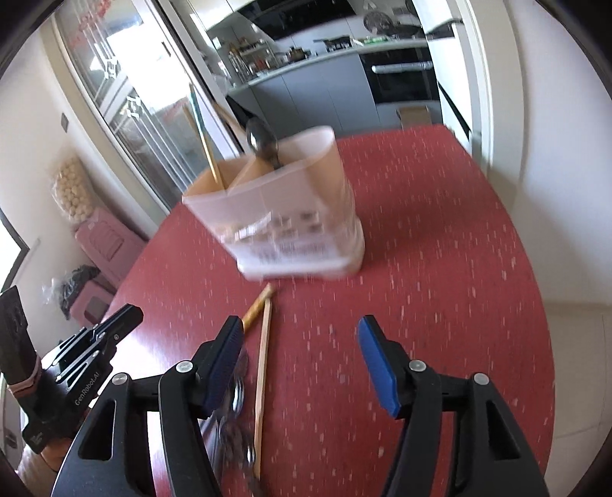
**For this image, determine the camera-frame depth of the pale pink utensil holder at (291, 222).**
Roughly 20 cm from the viewpoint.

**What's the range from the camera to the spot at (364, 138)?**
Roughly 45 cm from the viewpoint.

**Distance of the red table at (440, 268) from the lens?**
Close to 20 cm.

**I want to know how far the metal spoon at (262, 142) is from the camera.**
Maybe 21 cm.

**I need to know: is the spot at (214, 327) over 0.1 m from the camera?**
yep

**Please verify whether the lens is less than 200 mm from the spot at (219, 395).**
yep

